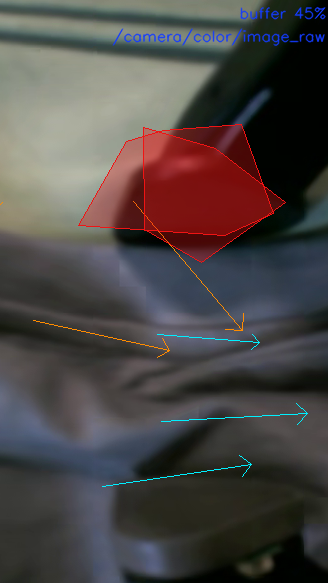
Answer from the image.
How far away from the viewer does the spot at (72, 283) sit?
101 mm.
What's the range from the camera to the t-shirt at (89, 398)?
That's 97 mm.
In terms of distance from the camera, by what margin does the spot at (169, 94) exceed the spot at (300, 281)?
It's 24 mm deeper.
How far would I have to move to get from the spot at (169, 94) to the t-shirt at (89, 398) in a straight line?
approx 76 mm
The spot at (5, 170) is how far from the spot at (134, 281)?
It's about 45 mm.
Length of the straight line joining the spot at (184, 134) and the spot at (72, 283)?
Estimated: 39 mm.
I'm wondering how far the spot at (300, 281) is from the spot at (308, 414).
About 28 mm apart.
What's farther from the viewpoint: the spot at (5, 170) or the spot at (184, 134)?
Probably the spot at (5, 170).
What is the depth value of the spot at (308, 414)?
Roughly 91 mm from the viewpoint.
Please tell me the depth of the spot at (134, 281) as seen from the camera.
It's about 100 mm away.
